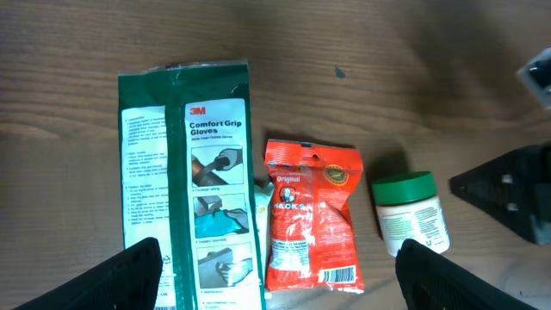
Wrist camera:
<question>Does the green packet at (188, 176) need to be pushed right or left to be horizontally centred in the photo?</question>
<answer>right</answer>
<question>In the picture, would the green packet at (188, 176) be moved right or left to get to the red snack bag at (314, 170)?</question>
<answer>right</answer>
